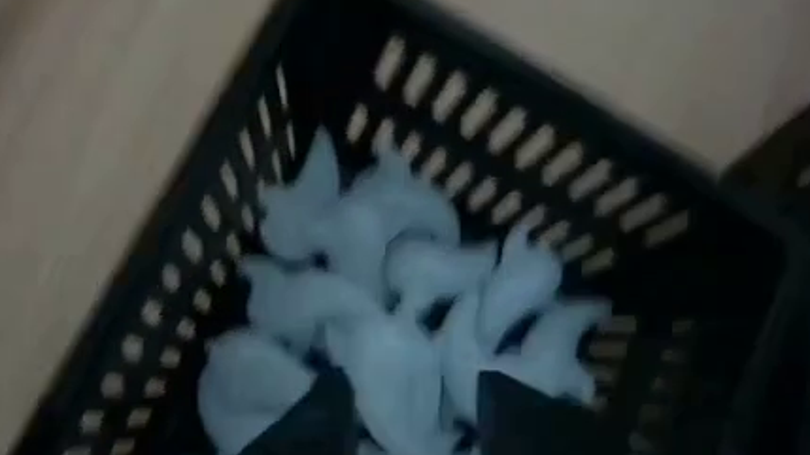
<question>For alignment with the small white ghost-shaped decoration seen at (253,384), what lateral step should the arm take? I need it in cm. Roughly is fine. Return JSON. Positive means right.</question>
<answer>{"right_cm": -4}</answer>
